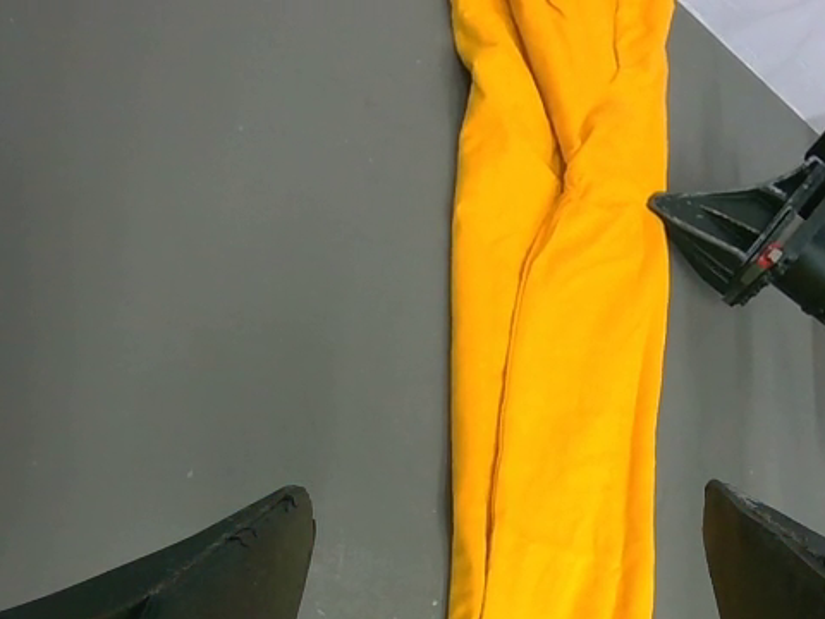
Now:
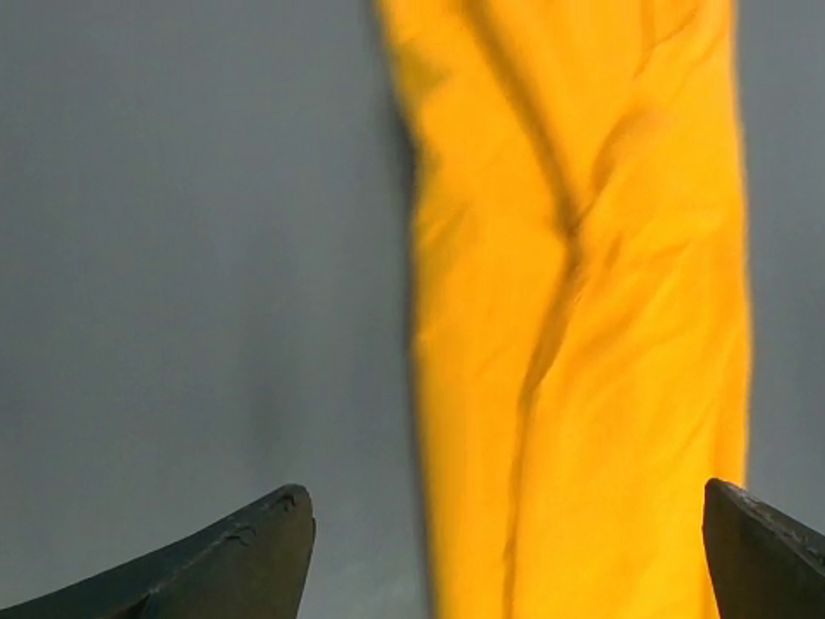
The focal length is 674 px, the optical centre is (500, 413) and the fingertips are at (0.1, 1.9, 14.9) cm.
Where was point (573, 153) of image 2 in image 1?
[568, 115]
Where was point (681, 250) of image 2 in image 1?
[627, 205]
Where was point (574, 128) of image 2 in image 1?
[571, 98]
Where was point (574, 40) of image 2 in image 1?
[574, 45]
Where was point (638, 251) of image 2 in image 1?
[601, 196]
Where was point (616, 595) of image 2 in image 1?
[573, 431]
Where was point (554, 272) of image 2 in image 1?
[547, 193]
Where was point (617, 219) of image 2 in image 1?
[590, 169]
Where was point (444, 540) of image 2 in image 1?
[462, 349]
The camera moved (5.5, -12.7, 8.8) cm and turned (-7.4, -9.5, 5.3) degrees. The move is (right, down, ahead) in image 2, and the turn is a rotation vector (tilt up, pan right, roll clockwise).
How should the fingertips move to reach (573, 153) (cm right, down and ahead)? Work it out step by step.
In image 1: (568, 115)
Lens distortion: small
Corrected for the turn = (568, 115) rotated by (7.4, 9.5, -5.3) degrees = (658, -18)
Disparity in y = -18 − 153 = -171 px
Pixels from centre = -18 − 413 = -431 px
Depth = (focal length × move down − pixels from centre × move ahead) / disparity = (674 × (-12.7) − (-431) × 8.8) / (-171) = (-8559.8 − (-3792.8)) / (-171) = -4767 / (-171) = 27.9 cm
Right of the camera ≈ 3.1 cm
Down from the camera ≈ -10.9 cm
Offset = (right, down, depth) − fingertips = (3.1, -10.9, 27.9) − (0.1, 1.9, 14.9) = (3.0, -12.8, 13.0) cm
Is that point where the fingertips would close? no
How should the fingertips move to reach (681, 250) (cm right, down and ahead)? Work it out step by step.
In image 1: (627, 205)
Lens distortion: small
Corrected for the turn = (627, 205) rotated by (7.4, 9.5, -5.3) degrees = (731, 75)
Disparity in y = 75 − 250 = -175 px
Pixels from centre = 75 − 413 = -338 px
Depth = (focal length × move down − pixels from centre × move ahead) / disparity = (674 × (-12.7) − (-338) × 8.8) / (-175) = (-8559.8 − (-2974.4)) / (-175) = -5585.4 / (-175) = 31.9 cm
Right of the camera = (x − centre x) × depth / focal length = (681 − 500) × 31.9 / 674 = 8.6 cm
Down from the camera = (y − centre y) × depth / focal length = (250 − 413) × 31.9 / 674 = -7.7 cm
Offset = (right, down, depth) − fingertips = (8.6, -7.7, 31.9) − (0.1, 1.9, 14.9) = (8.5, -9.6, 17.0) cm
Is that point where the fingertips would close? no
